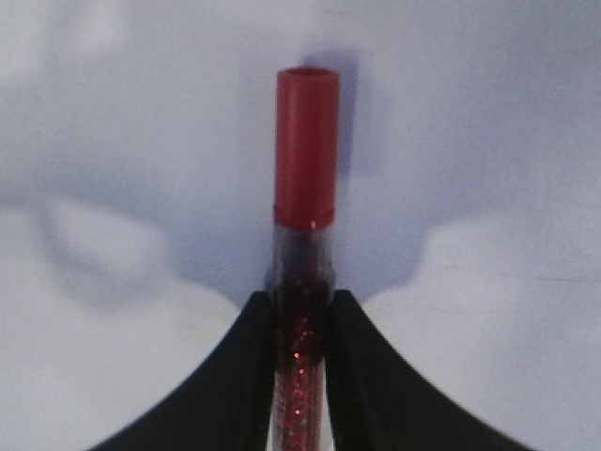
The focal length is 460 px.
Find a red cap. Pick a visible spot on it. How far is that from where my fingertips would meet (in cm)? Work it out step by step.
Where the fingertips would meet: at (298, 304), depth ≈ 12.1 cm
Red cap: at (306, 146), depth ≈ 9.3 cm
Forward = object depth − fingertip depth = 9.3 − 12.1 = -2.8 cm
Right of the fingertips ≈ 0.2 cm
Down from the fingertips ≈ -3.8 cm
Total distance = √(forward² + right² + down²) = √((-2.8)² + 0.2² + (-3.8)²) = 4.7 cm
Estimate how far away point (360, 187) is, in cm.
10.8
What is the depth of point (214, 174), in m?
0.108
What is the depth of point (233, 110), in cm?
10.1
